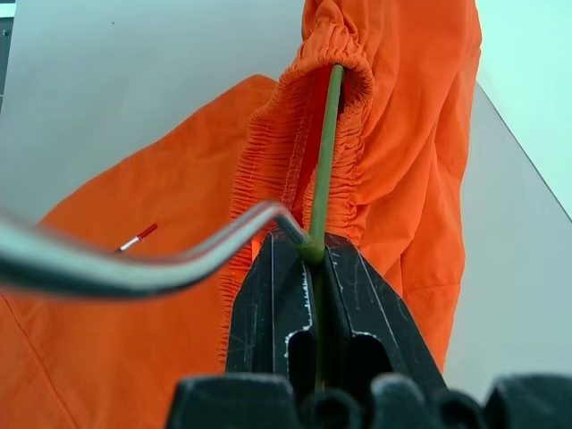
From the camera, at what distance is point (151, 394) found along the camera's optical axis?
0.181 m

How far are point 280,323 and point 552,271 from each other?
0.803 feet

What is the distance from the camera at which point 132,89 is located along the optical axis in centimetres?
29.0

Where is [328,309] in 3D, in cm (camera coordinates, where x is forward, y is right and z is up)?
(6.9, 0.9, -1.9)

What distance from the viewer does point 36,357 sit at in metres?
0.188

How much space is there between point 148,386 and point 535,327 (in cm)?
22.5

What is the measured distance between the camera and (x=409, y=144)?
0.146 metres

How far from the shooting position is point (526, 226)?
24.2 cm

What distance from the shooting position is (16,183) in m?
0.239

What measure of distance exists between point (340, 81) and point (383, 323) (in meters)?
0.083

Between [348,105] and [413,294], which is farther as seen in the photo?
[413,294]

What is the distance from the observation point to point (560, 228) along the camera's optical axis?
0.808ft

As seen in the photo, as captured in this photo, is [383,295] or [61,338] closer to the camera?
[383,295]

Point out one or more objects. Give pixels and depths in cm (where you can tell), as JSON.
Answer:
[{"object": "gathered waistband", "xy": [307, 80], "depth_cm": 12.5}, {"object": "wire hanger", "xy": [323, 153]}]

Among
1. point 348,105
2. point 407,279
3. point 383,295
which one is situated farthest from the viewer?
point 407,279

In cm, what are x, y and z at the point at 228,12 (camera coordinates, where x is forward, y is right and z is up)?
(33.7, -5.2, 19.3)

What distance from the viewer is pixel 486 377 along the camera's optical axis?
0.630ft

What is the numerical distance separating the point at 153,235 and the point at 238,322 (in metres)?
0.175
